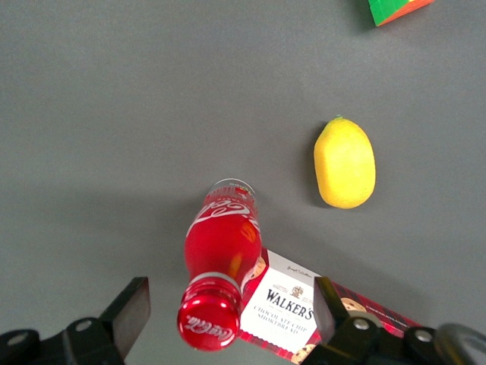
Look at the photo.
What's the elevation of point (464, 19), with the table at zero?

Around 0.00 meters

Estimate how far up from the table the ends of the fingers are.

Around 0.15 meters

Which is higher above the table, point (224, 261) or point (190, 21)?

Point (224, 261)

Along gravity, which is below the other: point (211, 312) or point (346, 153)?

Point (346, 153)

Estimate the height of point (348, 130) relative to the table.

Around 0.04 meters

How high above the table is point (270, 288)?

Around 0.04 meters

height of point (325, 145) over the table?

Around 0.04 meters

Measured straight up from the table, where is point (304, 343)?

Around 0.04 meters

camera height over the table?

Around 0.29 meters

